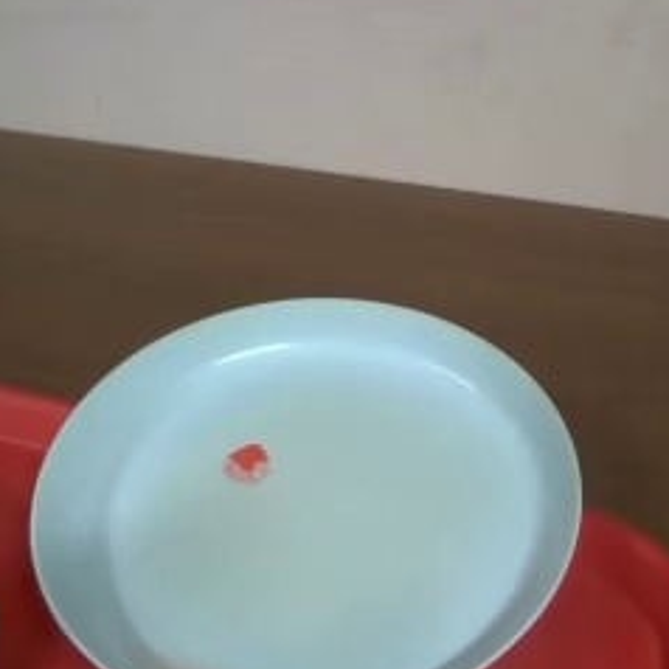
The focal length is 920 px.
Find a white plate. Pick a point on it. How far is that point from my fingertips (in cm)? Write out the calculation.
Where the fingertips would meet: pixel (414, 618), depth ≈ 9.5 cm
White plate: pixel (307, 501), depth ≈ 33.5 cm
Forward = object depth − fingertip depth = 33.5 − 9.5 = 24.0 cm
Right of the fingertips ≈ -4.0 cm
Down from the fingertips ≈ 4.5 cm
Total distance = √(forward² + right² + down²) = √(24.0² + (-4.0)² + 4.5²) = 24.7 cm
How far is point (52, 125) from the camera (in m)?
0.67
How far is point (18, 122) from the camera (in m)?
0.67
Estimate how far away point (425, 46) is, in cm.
59.5
